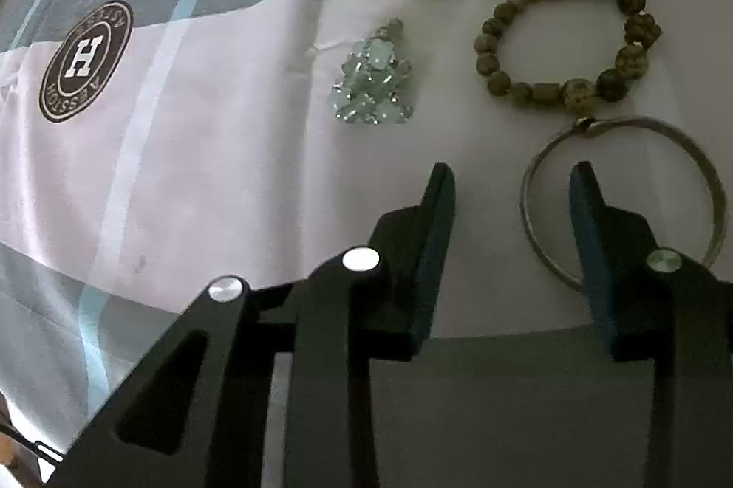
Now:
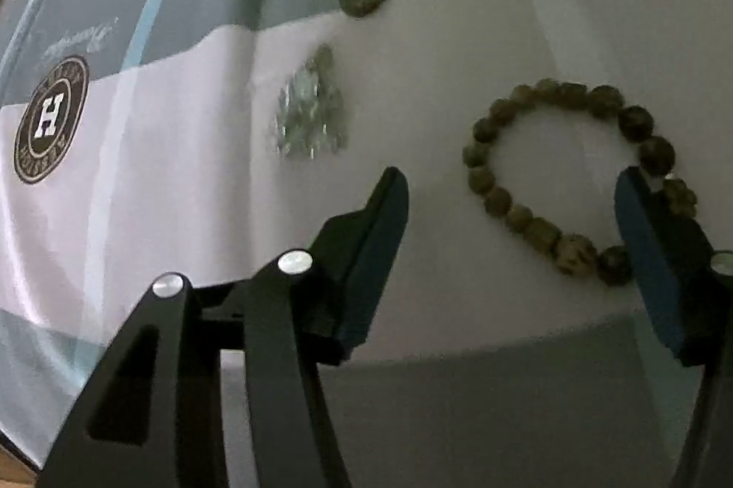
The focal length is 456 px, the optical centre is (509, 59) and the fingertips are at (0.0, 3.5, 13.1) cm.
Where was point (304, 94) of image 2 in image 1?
[378, 61]
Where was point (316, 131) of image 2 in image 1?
[384, 99]
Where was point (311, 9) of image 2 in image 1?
out of view
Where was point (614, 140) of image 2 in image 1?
[672, 145]
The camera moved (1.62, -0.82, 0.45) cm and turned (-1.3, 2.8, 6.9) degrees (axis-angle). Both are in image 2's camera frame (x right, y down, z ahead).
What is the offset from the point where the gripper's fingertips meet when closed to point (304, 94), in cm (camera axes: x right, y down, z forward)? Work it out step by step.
Same point in image 1: (378, 61)
Lens distortion: too large to triangulate
Depth ≈ 14.2 cm
Right of the camera ≈ -6.9 cm
Down from the camera ≈ 1.2 cm
From the fingertips = (right, down, depth) − fingertips = (-6.9, 1.2, 14.2) − (0.0, 3.5, 13.1) = (-6.9, -2.3, 1.1) cm
Is that point where the fingertips would close? no
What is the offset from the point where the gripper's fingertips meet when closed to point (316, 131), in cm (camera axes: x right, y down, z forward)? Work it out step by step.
Same point in image 1: (384, 99)
Lens distortion: too large to triangulate
Depth ≈ 13.7 cm
Right of the camera ≈ -6.2 cm
Down from the camera ≈ 2.3 cm
From the fingertips = (right, down, depth) − fingertips = (-6.2, 2.3, 13.7) − (0.0, 3.5, 13.1) = (-6.2, -1.2, 0.6) cm
Is that point where the fingertips would close? no
